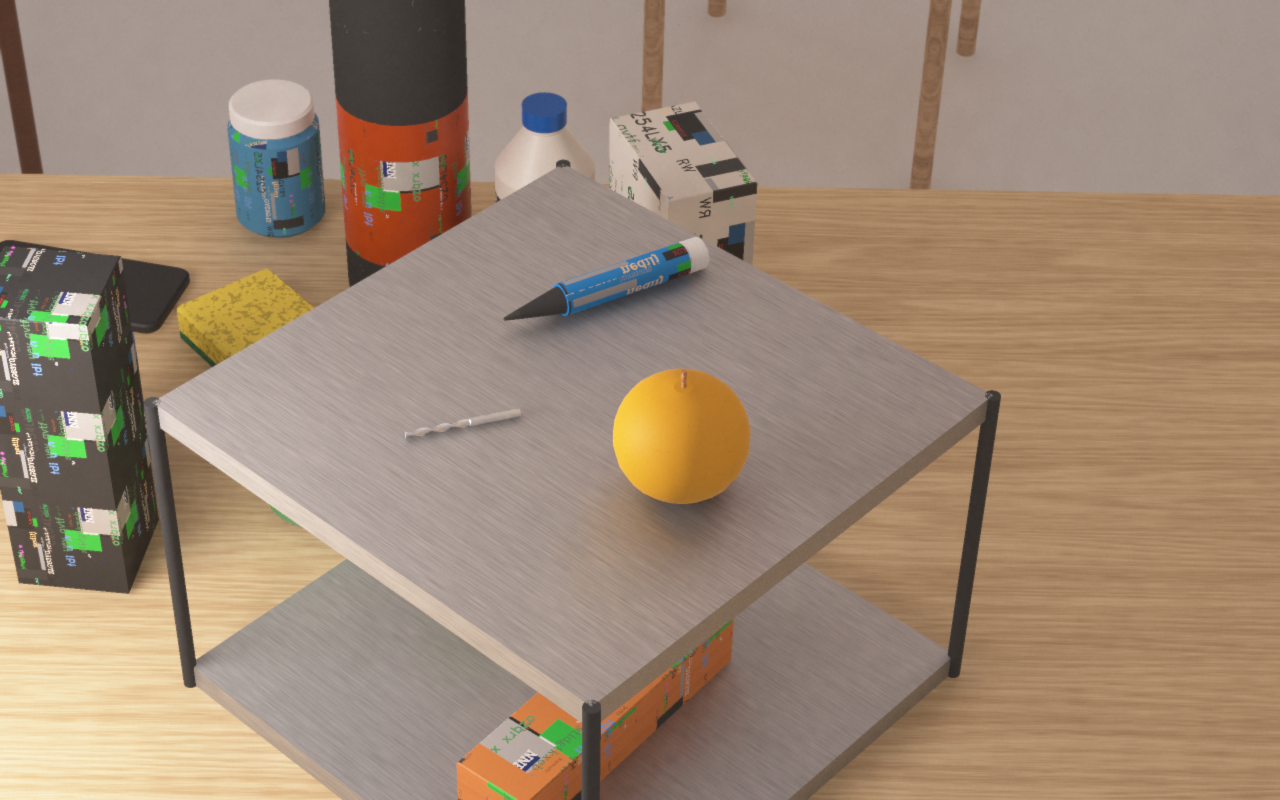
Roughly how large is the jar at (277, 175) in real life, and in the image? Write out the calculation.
Real size ≈ 11.1 cm
Edge pixels: (268, 80), (284, 237)
Apparent size = √((284 − 268)² + (237 − 80)²) = 158 px
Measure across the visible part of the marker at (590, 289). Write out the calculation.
Real size ≈ 12.5 cm
Edge pixels: (504, 319), (707, 249)
Apparent size = √((707 − 504)² + (319 − 249)²) = 215 px
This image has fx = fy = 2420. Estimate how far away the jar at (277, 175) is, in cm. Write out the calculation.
Distance = focal length × real size / apparent size = 2420 × 11.1 / 158 = 170.0 cm
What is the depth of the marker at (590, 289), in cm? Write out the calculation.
Distance = focal length × real size / apparent size = 2420 × 12.5 / 215 = 140.7 cm
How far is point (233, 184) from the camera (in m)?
1.74
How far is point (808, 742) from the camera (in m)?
1.35
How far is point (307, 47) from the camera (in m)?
3.55
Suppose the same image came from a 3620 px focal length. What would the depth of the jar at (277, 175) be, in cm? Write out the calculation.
Distance = focal length × real size / apparent size = 3620 × 11.1 / 158 = 254.3 cm
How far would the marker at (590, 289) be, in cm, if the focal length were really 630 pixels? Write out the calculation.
Distance = focal length × real size / apparent size = 630 × 12.5 / 215 = 36.6 cm
